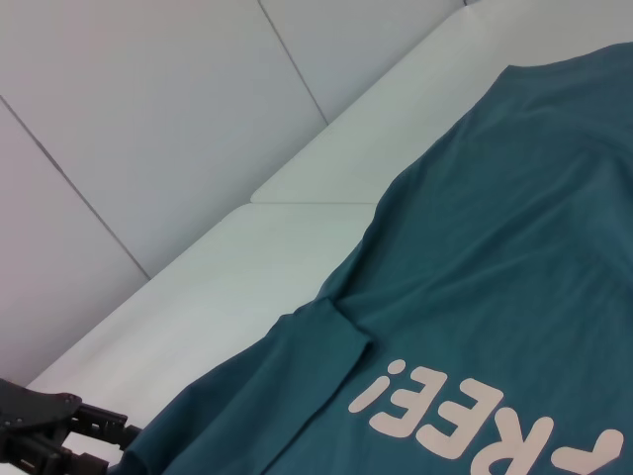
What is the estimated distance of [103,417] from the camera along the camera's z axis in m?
0.47

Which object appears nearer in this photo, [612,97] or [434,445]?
[434,445]

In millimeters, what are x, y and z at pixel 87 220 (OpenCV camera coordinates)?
(-324, -28, 833)

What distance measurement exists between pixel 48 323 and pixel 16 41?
0.37 meters

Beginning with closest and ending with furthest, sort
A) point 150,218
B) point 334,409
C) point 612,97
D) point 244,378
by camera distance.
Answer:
point 334,409 → point 244,378 → point 612,97 → point 150,218

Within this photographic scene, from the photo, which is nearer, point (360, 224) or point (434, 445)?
point (434, 445)

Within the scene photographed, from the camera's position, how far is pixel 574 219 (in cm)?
44.5

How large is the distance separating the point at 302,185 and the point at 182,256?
20.1cm

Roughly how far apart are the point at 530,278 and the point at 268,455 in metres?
0.22

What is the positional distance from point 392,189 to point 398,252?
107 millimetres

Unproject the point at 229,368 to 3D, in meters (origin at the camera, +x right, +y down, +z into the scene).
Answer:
(-0.076, 0.106, 0.496)

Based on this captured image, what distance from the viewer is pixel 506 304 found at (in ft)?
1.35

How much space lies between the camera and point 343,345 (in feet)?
1.51

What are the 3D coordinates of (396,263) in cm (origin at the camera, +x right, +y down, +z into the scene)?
(6.5, 2.1, 53.0)

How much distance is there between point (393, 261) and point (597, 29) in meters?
0.42

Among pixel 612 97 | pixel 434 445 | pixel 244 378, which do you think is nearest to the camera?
pixel 434 445

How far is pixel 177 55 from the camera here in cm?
86.4

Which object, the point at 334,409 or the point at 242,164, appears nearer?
the point at 334,409

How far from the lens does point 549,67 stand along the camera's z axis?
684mm

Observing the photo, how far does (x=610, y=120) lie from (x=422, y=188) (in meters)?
0.18

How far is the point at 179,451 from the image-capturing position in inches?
17.86

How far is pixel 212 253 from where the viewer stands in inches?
31.88

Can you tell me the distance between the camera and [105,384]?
659 mm
